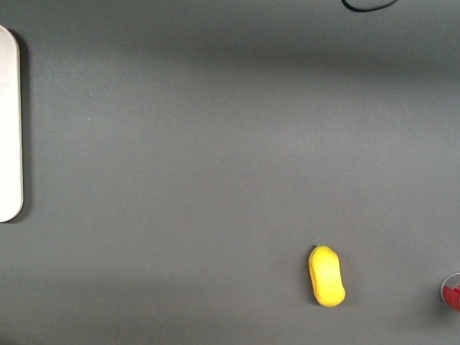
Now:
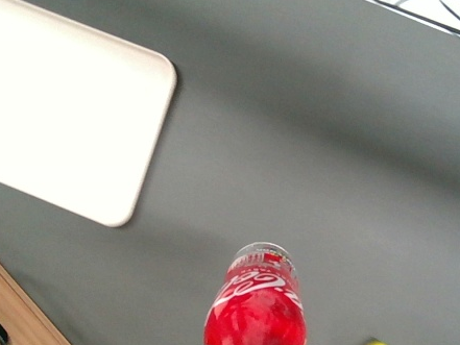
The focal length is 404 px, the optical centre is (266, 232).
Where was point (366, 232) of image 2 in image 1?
[269, 140]
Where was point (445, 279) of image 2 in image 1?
[363, 162]
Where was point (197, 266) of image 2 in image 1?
[112, 233]
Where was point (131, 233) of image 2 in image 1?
[32, 223]
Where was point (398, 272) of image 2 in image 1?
[315, 170]
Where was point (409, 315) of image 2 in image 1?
[340, 210]
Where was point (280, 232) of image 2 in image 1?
[182, 170]
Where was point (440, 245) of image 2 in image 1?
[346, 129]
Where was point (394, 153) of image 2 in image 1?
[268, 50]
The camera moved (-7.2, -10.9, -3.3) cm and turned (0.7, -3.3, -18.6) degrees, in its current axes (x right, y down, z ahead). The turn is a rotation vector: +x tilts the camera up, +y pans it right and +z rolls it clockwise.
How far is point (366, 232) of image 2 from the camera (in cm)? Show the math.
Same point in image 1: (269, 140)
Lens distortion: small
Without the rotation = (269, 140) rotated by (-0.7, 3.3, 18.6) degrees = (320, 154)
Shift in y = 154 - 232 = -78 px
Pixels from centre = 154 - 232 = -78 px
Depth = (focal length × move down - pixels from centre × move ahead) / shift = (404 × (-10.9) - (-78) × (-3.3)) / (-78) = (-4403.6 - 257.4) / (-78) = -4661 / (-78) = 59.8 cm
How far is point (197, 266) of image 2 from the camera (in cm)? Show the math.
Same point in image 1: (112, 233)
Lens distortion: small
Without the rotation = (112, 233) rotated by (-0.7, 3.3, 18.6) degrees = (145, 193)
Shift in y = 193 - 266 = -73 px
Pixels from centre = 193 - 232 = -39 px
Depth = (focal length × move down - pixels from centre × move ahead) / shift = (404 × (-10.9) - (-39) × (-3.3)) / (-73) = (-4403.6 - 128.7) / (-73) = -4532.3 / (-73) = 62.1 cm
